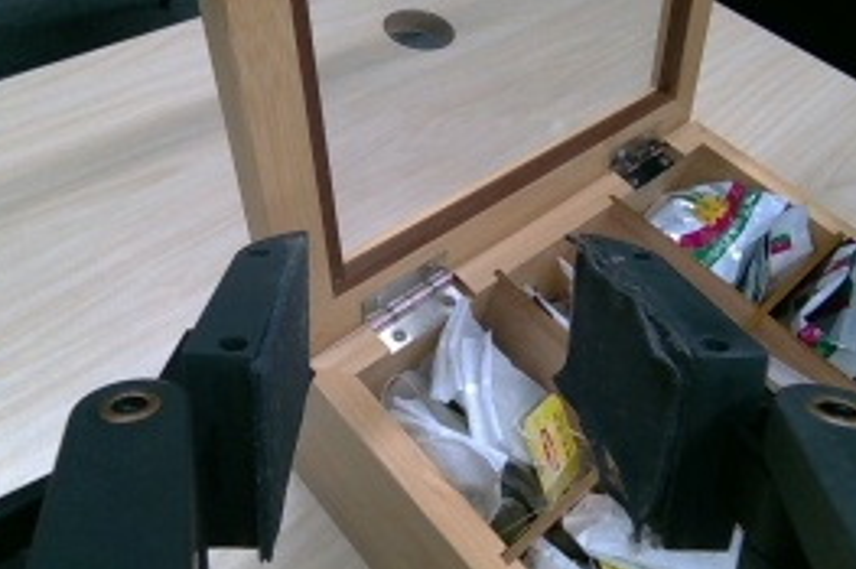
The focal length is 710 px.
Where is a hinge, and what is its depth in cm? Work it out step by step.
Location: (411, 310)
Endpoints: (400, 282), (428, 330)
Span in pixels = sqrt((428 - 400)^2 + (330 - 282)^2) = 56 px
Real span: about 1.9 cm
Distance from the camera = focal length * real span / span in pixels = 710 * 1.9 / 56 = 24.1 cm
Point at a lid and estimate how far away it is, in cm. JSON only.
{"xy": [457, 8], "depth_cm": 21.7}
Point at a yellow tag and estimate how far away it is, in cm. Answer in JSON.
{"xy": [554, 450], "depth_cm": 22.6}
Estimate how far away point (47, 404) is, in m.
0.277
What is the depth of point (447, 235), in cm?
24.4
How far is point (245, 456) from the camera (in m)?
0.074
